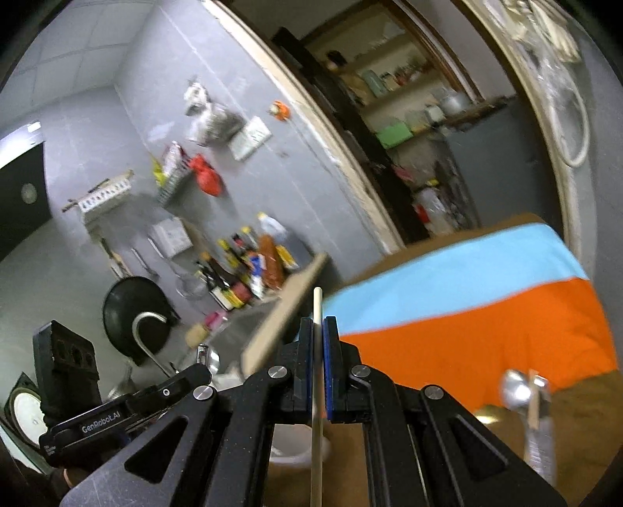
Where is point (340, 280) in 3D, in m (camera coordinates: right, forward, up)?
(0.105, 0.942, -0.067)

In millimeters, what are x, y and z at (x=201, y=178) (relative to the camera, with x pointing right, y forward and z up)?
(-439, 823, 329)

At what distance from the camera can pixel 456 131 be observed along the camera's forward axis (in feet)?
2.656

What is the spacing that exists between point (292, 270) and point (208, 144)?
1.839 feet

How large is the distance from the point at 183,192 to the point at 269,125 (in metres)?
0.574

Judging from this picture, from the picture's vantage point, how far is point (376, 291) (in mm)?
453

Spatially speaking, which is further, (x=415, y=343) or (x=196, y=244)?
(x=196, y=244)

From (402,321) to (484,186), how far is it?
2.956 ft

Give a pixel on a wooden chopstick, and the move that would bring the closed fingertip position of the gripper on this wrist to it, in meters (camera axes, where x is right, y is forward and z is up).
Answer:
(318,307), offset (0.001, -0.001, 0.012)

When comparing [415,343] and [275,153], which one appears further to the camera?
[275,153]

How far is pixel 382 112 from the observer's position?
162.2 cm

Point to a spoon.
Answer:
(516,390)

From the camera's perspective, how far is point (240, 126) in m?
0.719

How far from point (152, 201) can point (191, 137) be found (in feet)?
1.359

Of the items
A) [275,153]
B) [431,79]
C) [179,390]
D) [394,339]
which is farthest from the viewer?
[431,79]

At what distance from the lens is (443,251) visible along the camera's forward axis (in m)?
0.404

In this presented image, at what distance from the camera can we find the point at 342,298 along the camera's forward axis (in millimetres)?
518

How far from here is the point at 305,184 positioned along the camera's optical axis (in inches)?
30.72

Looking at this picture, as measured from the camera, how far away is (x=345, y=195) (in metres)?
0.756
